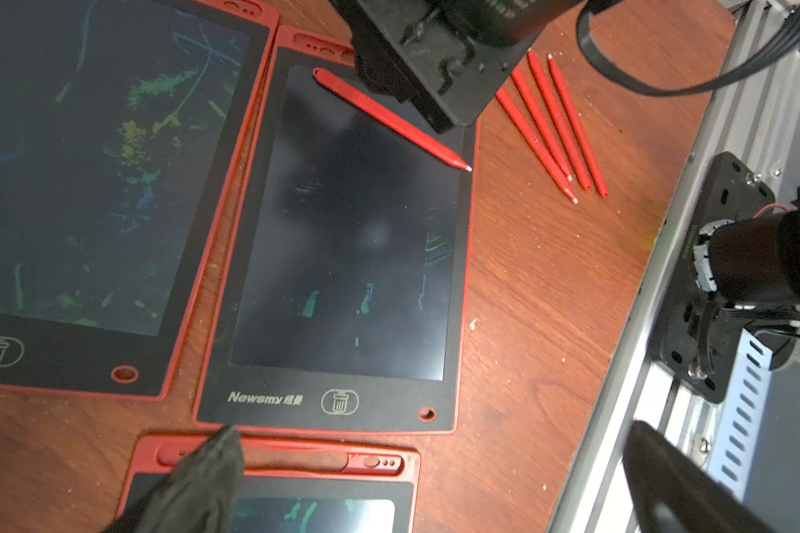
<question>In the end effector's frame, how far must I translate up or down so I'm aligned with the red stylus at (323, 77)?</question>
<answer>Up: 4.8 centimeters</answer>
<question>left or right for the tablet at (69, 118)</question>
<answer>Left</answer>
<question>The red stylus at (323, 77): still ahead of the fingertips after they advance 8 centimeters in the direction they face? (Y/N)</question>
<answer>Y</answer>
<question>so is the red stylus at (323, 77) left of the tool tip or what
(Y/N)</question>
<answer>Y</answer>
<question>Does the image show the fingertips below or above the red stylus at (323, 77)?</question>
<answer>Below</answer>
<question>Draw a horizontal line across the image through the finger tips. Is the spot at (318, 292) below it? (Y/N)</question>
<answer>N</answer>
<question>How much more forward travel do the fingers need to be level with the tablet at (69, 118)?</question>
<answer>14.0 centimeters</answer>
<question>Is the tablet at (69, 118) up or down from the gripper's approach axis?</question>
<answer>Up</answer>
